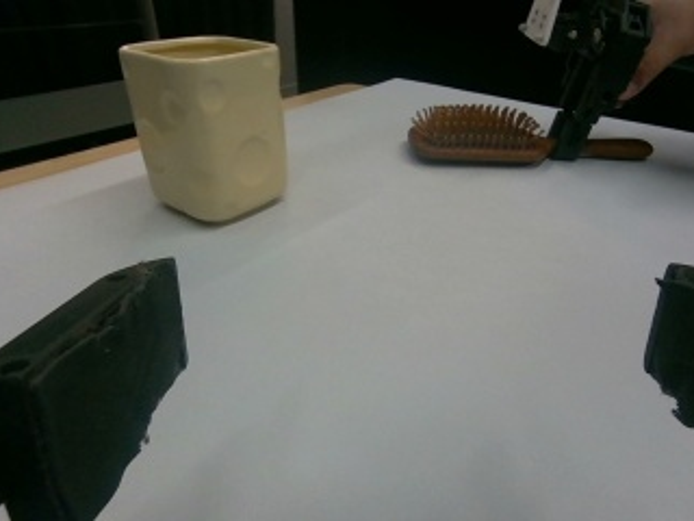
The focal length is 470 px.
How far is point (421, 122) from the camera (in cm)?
45.8
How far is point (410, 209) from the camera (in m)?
0.36
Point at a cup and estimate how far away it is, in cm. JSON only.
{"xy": [202, 81], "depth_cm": 27.6}
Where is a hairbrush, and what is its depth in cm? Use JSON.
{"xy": [458, 133], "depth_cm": 44.7}
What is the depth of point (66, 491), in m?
0.06
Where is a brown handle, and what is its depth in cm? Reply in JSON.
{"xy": [627, 148], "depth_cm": 45.8}
